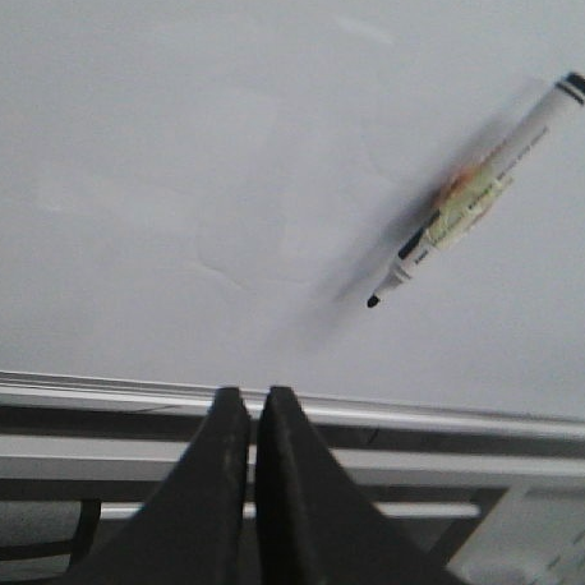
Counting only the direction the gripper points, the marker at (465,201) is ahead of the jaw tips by 7 in.
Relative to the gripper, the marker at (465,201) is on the right.
